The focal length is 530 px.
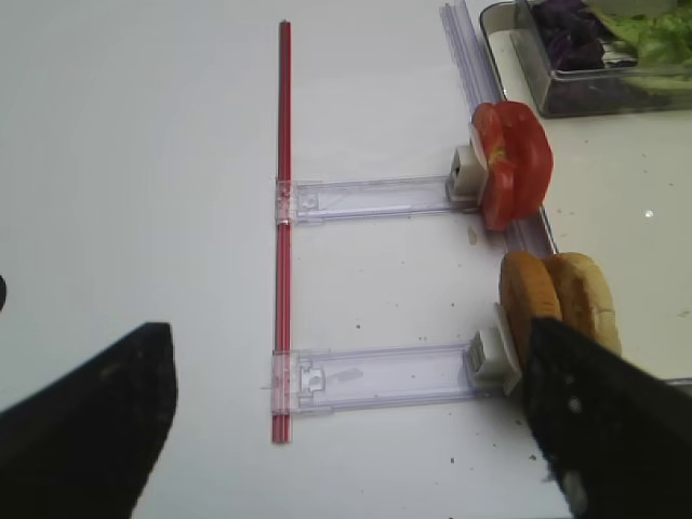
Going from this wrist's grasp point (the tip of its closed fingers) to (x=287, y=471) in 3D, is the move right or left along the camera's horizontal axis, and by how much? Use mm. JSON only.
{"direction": "left", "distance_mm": 35}

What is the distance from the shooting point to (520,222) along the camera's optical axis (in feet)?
1.268

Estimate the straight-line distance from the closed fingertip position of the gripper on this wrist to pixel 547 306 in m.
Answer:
0.163

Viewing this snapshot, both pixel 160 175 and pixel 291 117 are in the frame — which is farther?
pixel 291 117

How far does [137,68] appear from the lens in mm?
497

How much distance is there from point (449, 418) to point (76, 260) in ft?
0.920

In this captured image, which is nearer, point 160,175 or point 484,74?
point 160,175

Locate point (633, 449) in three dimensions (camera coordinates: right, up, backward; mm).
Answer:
(42, -32, -79)

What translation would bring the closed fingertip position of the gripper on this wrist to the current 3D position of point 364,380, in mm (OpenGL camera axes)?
(10, -63, -210)

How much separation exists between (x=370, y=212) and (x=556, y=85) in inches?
7.09

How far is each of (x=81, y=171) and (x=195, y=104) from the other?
4.32 inches

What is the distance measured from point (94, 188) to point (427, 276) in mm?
268

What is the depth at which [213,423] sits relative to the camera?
12.57 inches

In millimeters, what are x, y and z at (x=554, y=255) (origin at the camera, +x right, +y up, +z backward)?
(117, -12, -300)

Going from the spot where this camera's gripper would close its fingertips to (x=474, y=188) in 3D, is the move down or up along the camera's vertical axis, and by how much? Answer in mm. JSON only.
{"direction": "up", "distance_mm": 61}

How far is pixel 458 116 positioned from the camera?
0.454 metres

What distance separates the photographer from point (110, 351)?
100 mm

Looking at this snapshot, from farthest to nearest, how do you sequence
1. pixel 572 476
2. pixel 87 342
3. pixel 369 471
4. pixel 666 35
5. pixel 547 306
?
pixel 666 35, pixel 87 342, pixel 369 471, pixel 547 306, pixel 572 476

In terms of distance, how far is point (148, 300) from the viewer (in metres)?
0.365

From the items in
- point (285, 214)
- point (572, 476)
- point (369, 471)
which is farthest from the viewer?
point (285, 214)

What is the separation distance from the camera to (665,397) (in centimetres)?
8.2

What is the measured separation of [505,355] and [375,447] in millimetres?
93

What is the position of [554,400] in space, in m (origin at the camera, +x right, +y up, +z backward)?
(0.041, -0.033, -0.105)

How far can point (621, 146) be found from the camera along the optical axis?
0.427 m

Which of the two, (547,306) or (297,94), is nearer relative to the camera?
(547,306)

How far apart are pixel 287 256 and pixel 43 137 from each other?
0.245 m

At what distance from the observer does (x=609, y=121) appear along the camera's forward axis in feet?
1.452
